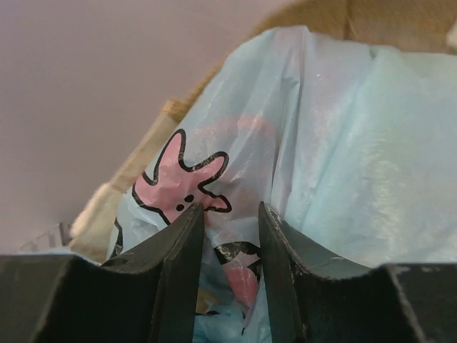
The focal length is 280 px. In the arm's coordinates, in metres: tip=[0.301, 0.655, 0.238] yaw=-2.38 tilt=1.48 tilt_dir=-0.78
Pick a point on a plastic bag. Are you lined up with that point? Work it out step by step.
Plastic bag: pixel (324, 128)
Spot straight below the gripper: (231, 209)
Offset right in the image ≈ 0.051 m
Offset up in the image ≈ 0.022 m
Image right, in the arm's axes = (cos(yaw), sin(yaw)) = (cos(-2.38), sin(-2.38)) = (-0.724, -0.690)
Image up, in the arm's axes = (-sin(yaw), cos(yaw)) = (0.690, -0.724)
Move = offset right * image right + offset up * image up = 0.051 * (-0.724, -0.690) + 0.022 * (0.690, -0.724) = (-0.022, -0.051) m
New position = tip + move = (0.301, 0.655) + (-0.022, -0.051) = (0.279, 0.604) m
Distance to move = sqrt((-0.022)^2 + (-0.051)^2) = 0.056 m
Lined up (within 0.02 m)? 0.056 >= 0.02, so no
